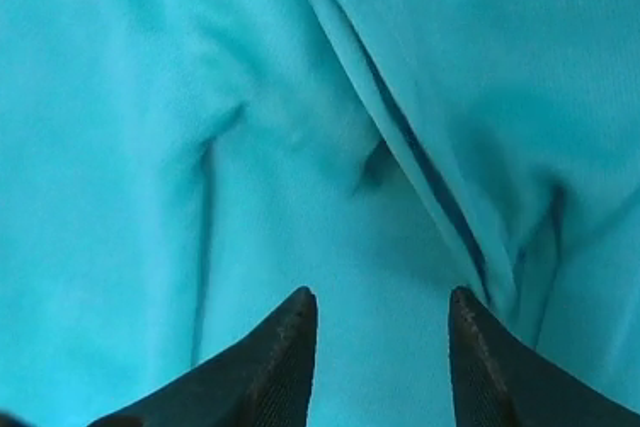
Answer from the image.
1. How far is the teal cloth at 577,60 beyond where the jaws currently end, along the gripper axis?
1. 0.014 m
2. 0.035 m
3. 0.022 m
2.
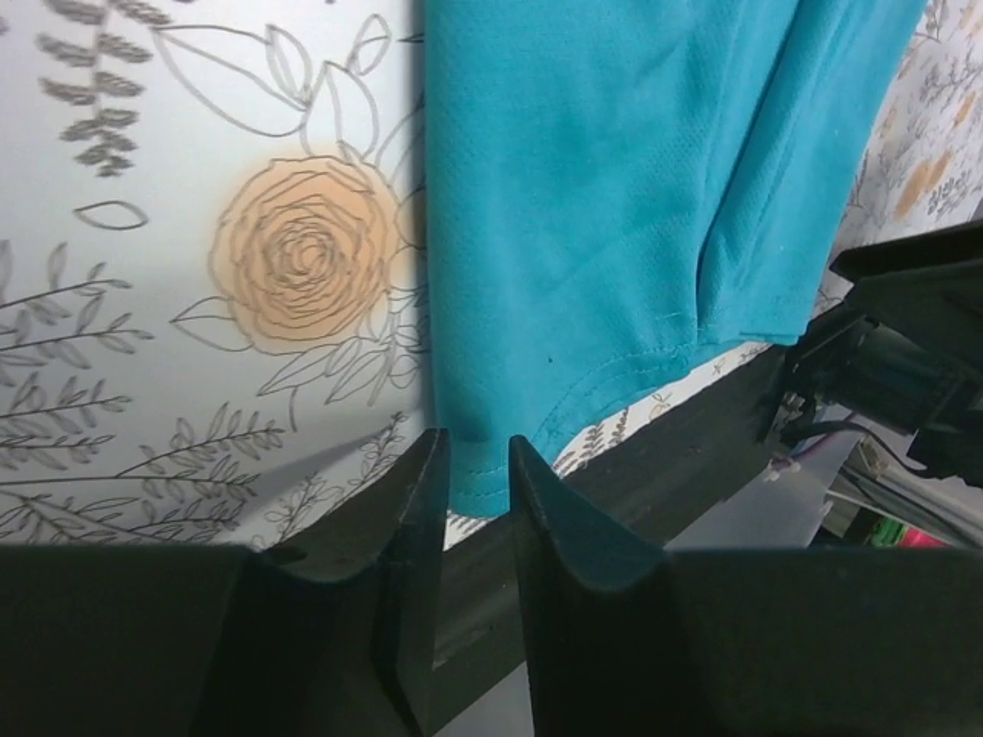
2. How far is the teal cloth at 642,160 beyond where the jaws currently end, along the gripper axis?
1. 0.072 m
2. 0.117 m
1.
